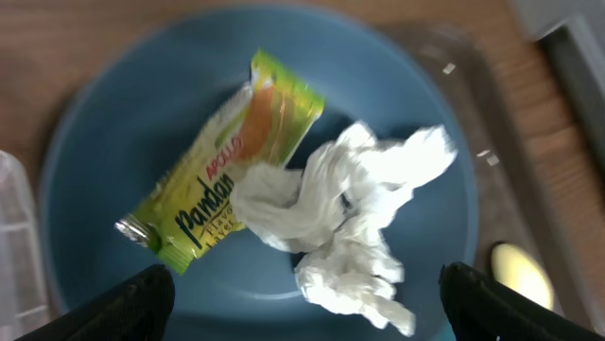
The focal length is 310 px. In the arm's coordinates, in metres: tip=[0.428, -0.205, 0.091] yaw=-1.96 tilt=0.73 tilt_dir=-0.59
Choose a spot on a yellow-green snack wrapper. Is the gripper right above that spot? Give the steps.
Yellow-green snack wrapper: at (228, 161)
Spot straight below the gripper: (275, 265)
Error right in the image: about -0.032 m
Error up in the image: about 0.058 m
Image right, in the arm's axes = (cos(yaw), sin(yaw)) = (cos(-1.96), sin(-1.96)) = (-0.379, -0.925)
Image up, in the arm's axes = (-sin(yaw), cos(yaw)) = (0.925, -0.379)
Move = error right * image right + error up * image up = -0.032 * (-0.379, -0.925) + 0.058 * (0.925, -0.379) = (0.066, 0.008) m
New position = tip + move = (0.428, -0.205) + (0.066, 0.008) = (0.494, -0.197) m
Distance to move = sqrt(0.066^2 + 0.008^2) = 0.066 m
Lined up (within 0.02 m)? 0.066 >= 0.02, so no
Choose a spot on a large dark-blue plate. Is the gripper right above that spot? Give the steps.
Large dark-blue plate: at (114, 134)
Spot straight below the gripper: (275, 265)
Error right in the image: about -0.087 m
Error up in the image: about 0.065 m
Image right, in the arm's axes = (cos(yaw), sin(yaw)) = (cos(-1.96), sin(-1.96)) = (-0.379, -0.925)
Image up, in the arm's axes = (-sin(yaw), cos(yaw)) = (0.925, -0.379)
Move = error right * image right + error up * image up = -0.087 * (-0.379, -0.925) + 0.065 * (0.925, -0.379) = (0.093, 0.056) m
New position = tip + move = (0.428, -0.205) + (0.093, 0.056) = (0.521, -0.149) m
Distance to move = sqrt(0.093^2 + 0.056^2) = 0.109 m
Lined up (within 0.02 m)? 0.109 >= 0.02, so no
